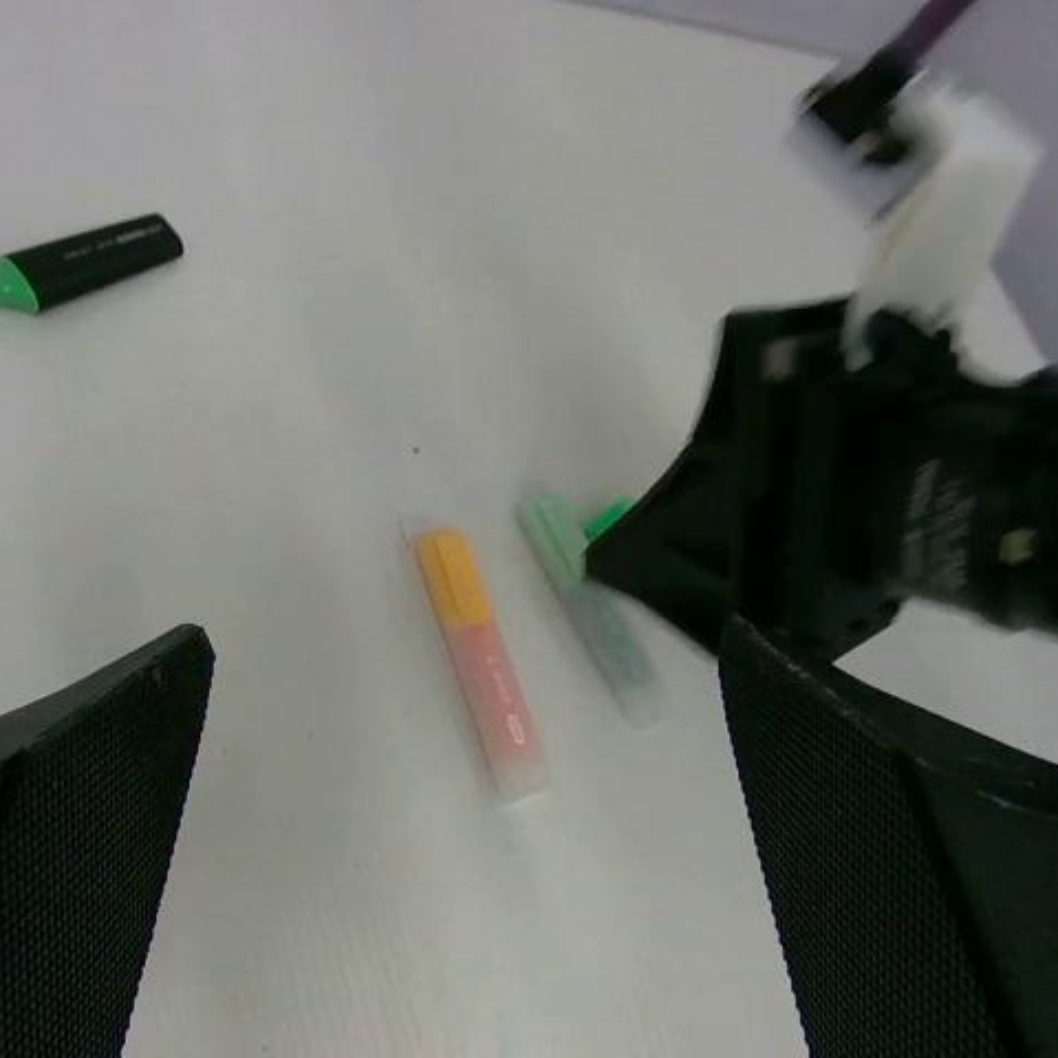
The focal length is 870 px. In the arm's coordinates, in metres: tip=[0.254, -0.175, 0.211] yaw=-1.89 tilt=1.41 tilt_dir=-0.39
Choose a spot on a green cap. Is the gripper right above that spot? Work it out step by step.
Green cap: at (7, 287)
Spot straight below the gripper: (248, 837)
Error right in the picture ≈ -0.125 m
Error up in the picture ≈ 0.200 m
Picture right, in the arm's axes = (cos(yaw), sin(yaw)) = (cos(-1.89), sin(-1.89)) = (-0.314, -0.949)
Picture up, in the arm's axes = (-sin(yaw), cos(yaw)) = (0.949, -0.314)
Move = error right × picture right + error up × picture up = -0.125 × (-0.314, -0.949) + 0.200 × (0.949, -0.314) = (0.229, 0.056) m
Target = tip + move = (0.254, -0.175) + (0.229, 0.056) = (0.483, -0.119) m
Distance to move = √(0.229² + 0.056²) = 0.236 m
Lined up (within 0.02 m)? 0.236 ≥ 0.02, so no
